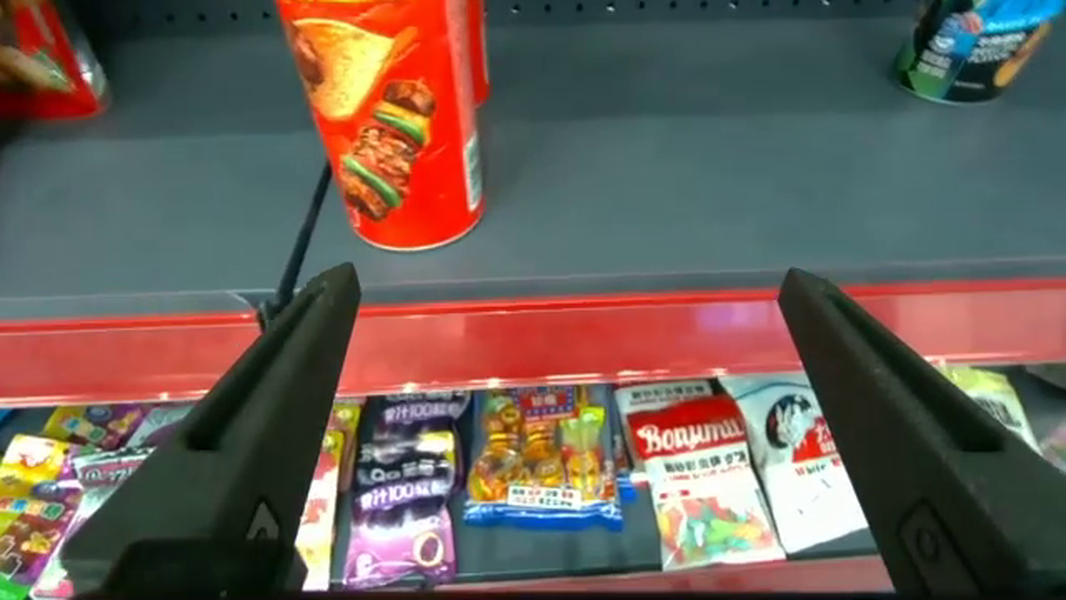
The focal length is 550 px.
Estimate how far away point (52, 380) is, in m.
0.234
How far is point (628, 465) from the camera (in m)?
0.605
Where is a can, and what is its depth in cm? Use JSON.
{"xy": [378, 49], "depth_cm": 18.5}
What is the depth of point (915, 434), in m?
0.081
